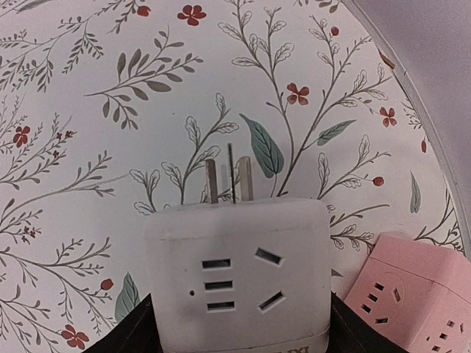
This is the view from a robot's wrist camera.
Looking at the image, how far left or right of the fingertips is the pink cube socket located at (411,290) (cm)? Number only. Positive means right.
7.4

